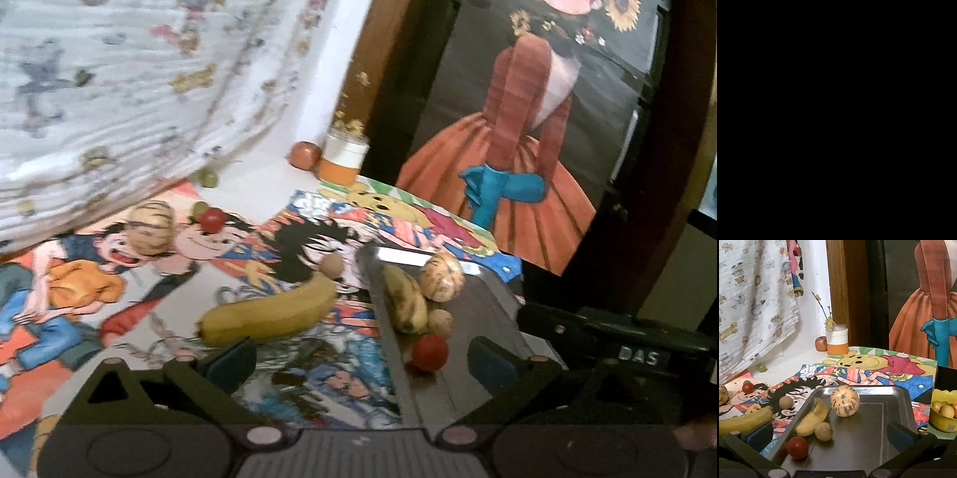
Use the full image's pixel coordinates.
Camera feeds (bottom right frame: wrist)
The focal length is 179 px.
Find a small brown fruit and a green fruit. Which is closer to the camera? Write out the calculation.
Small brown fruit: at (823, 431), depth ≈ 25.4 cm
Green fruit: at (761, 368), depth ≈ 54.3 cm
Comparison: 25.4 < 54.3
Closer to the camera: small brown fruit
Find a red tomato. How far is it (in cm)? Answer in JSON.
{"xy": [797, 447], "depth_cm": 22.3}
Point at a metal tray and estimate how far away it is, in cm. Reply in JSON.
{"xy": [894, 406], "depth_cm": 31.6}
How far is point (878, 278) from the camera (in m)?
0.714
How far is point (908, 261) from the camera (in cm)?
59.6
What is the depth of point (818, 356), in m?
0.654
